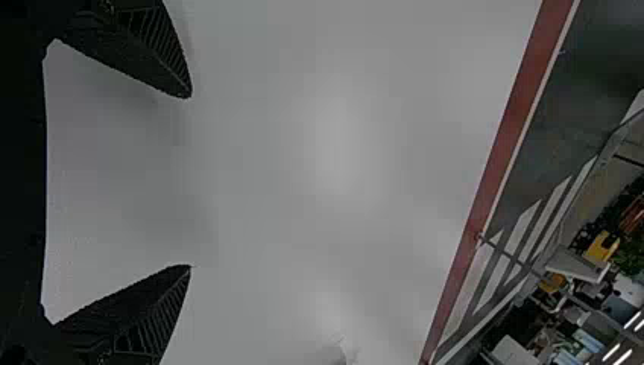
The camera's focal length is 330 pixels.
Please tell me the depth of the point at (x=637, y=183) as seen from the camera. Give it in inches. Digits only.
321.7

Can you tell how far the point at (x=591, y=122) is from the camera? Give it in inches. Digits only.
161.1

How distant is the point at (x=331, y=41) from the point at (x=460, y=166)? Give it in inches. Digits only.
12.2

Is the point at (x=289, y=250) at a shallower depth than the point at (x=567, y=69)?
yes

